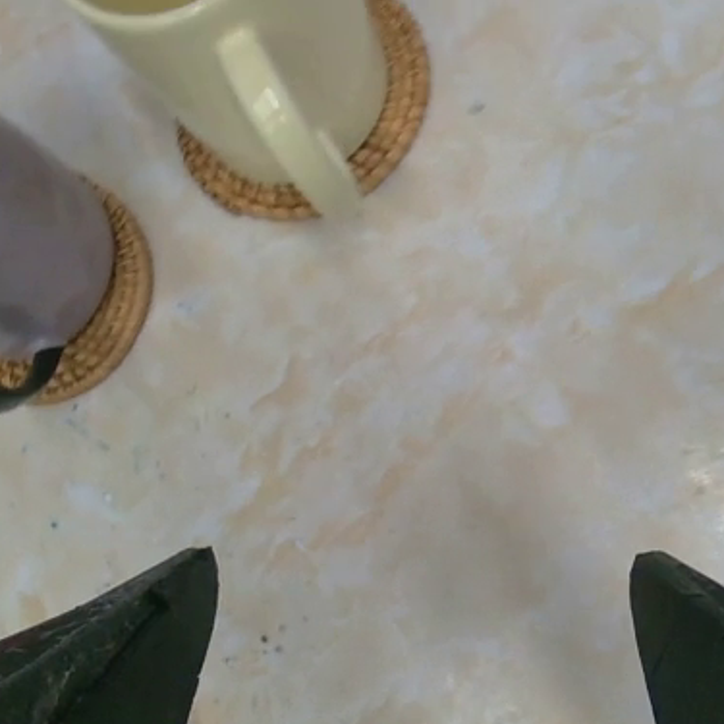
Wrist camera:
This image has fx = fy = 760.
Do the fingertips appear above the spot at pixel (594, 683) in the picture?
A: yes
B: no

A

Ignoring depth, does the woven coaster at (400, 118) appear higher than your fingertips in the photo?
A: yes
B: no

A

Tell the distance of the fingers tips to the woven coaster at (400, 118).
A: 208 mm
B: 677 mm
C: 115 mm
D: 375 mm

A

